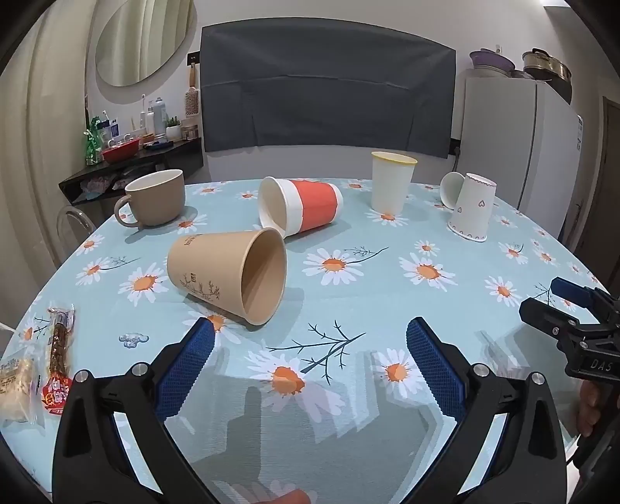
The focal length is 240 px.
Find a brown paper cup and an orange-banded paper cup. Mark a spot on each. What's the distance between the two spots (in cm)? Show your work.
Brown paper cup: pixel (237, 271), depth ≈ 14.1 cm
Orange-banded paper cup: pixel (291, 207), depth ≈ 24.9 cm
Offset across the image ≈ 6.5 cm
Depth offset = 24.9 - 14.1 = 10.8 cm
Total distance = √(offset across the image² + depth offset²) = √(6.5² + 10.8²) = 12.6 cm
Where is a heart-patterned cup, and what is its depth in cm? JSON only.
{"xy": [470, 219], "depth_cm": 29.5}
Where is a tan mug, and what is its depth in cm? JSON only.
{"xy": [155, 196], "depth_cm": 27.6}
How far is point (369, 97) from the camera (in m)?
0.83
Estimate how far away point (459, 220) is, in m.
0.31
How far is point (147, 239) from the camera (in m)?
0.28
